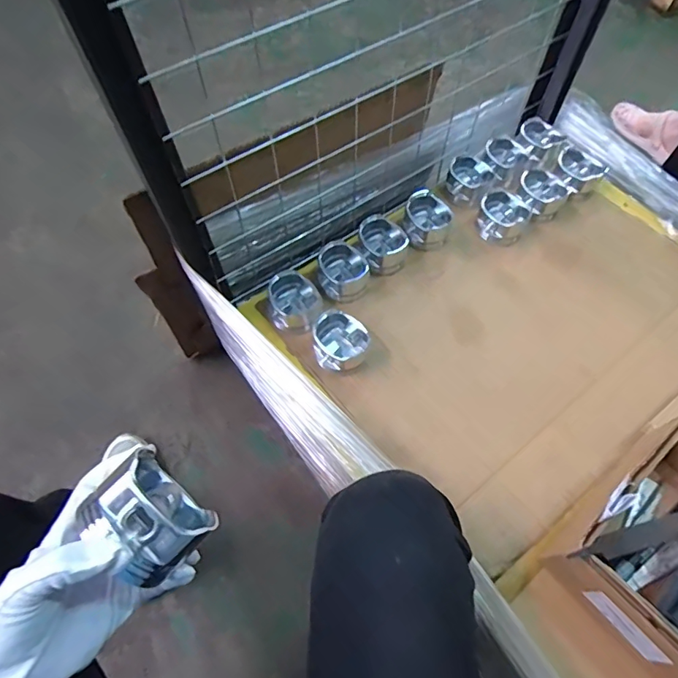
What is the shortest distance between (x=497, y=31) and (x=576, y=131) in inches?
11.30

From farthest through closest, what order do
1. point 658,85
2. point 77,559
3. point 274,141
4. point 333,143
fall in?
1. point 658,85
2. point 333,143
3. point 274,141
4. point 77,559

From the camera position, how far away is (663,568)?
0.46 m

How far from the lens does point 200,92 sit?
45.2cm

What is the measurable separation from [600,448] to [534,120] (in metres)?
0.58

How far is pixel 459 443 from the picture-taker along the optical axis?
0.60 m

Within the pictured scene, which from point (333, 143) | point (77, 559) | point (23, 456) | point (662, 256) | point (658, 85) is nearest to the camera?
point (77, 559)

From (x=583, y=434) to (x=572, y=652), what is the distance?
23.9 cm

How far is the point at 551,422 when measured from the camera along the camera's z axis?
0.61 m

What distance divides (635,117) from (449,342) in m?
1.01

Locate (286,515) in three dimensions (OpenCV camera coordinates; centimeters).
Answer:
(-9.1, 30.4, 81.9)

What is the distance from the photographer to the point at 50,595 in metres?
0.27

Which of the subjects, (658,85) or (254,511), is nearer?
(254,511)

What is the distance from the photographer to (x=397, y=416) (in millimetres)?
629

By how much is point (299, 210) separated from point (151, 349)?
1.481 feet

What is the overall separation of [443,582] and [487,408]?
304mm

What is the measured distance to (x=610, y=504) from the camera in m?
0.40

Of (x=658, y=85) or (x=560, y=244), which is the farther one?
(x=658, y=85)

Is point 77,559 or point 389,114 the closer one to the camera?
point 77,559

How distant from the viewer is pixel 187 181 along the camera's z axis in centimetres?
51.1

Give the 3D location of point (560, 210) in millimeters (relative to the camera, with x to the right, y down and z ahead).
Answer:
(363, -211, 782)

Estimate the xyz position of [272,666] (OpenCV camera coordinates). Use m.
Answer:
(-0.098, 0.486, 0.706)

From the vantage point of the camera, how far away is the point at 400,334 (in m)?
0.68
